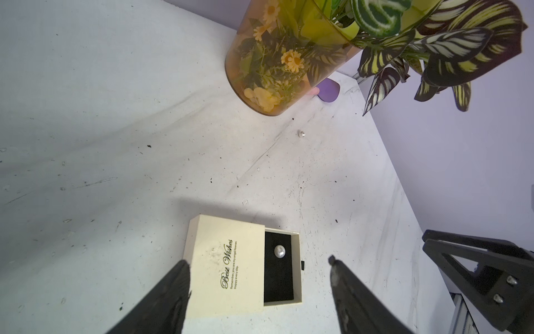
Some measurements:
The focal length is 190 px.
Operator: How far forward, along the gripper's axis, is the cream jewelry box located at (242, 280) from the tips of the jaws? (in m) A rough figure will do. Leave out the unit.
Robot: 0.06
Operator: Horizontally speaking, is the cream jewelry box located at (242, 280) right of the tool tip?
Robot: No
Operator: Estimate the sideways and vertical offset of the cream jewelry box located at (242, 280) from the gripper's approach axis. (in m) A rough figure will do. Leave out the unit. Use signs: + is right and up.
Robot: [-0.02, -0.09]
